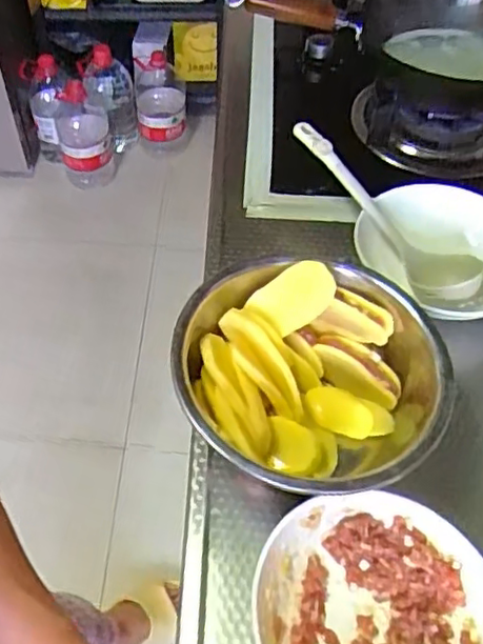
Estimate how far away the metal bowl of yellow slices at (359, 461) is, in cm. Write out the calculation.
Edges: (171, 376), (454, 376)
Real size ~ 25.6 cm
Size in pixels = 454 - 171 = 283 px
Focal length ~ 640 px
Depth = focal length * real size / size in pixels = 640 * 25.6 / 283 = 57.9 cm
